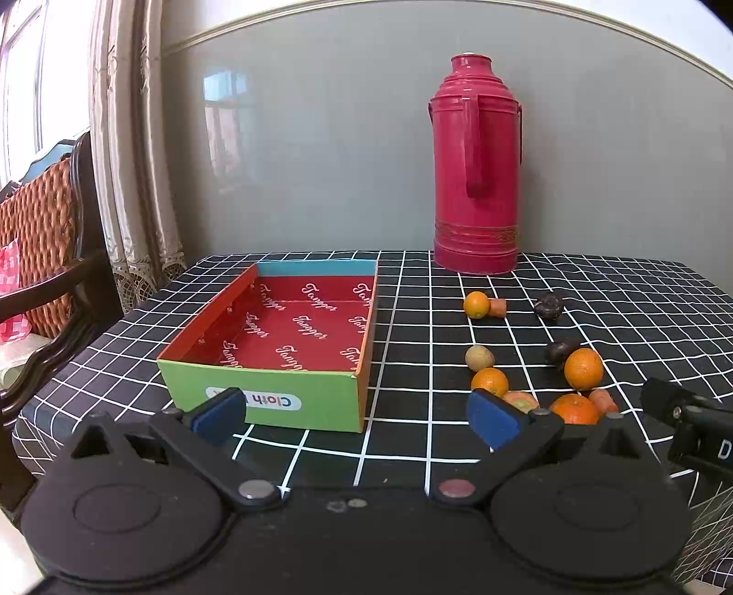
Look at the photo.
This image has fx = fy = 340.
[request] Camera distance of the open green-and-red cardboard box near 293,339? I need it in m. A rough figure will do. Return JSON.
[reply] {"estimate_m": 0.37}
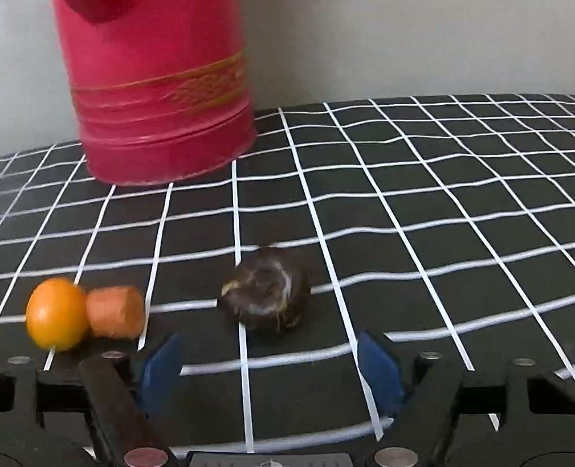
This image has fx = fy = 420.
[request] Camera distance of the dark fruit near 266,296? I need it in m. A rough figure will do. Return JSON.
[reply] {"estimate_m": 0.18}
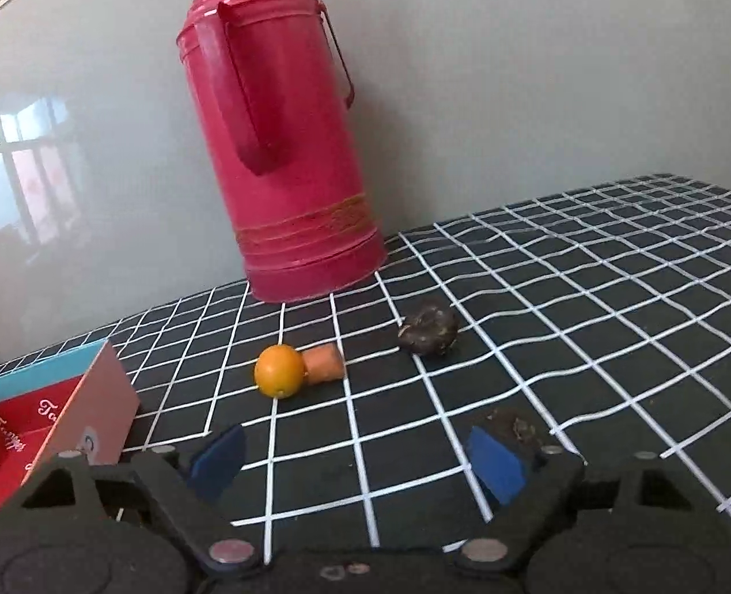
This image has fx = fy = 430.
[request] Camera distance of the white grid near 572,305? I need it in m. A rough figure will do. Return JSON.
[reply] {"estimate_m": 0.28}
